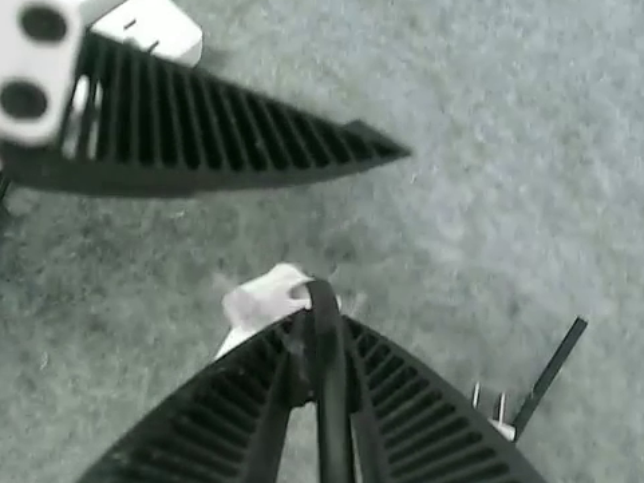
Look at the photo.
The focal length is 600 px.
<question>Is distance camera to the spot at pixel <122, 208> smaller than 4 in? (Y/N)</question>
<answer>N</answer>
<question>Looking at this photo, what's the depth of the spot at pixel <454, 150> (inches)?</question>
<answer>10.8 in</answer>
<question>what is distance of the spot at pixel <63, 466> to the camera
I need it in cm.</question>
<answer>20.9 cm</answer>
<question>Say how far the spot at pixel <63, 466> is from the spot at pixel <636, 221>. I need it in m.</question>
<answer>0.267 m</answer>
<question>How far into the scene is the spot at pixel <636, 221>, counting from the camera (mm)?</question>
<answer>288 mm</answer>
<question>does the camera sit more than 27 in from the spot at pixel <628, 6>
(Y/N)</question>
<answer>N</answer>
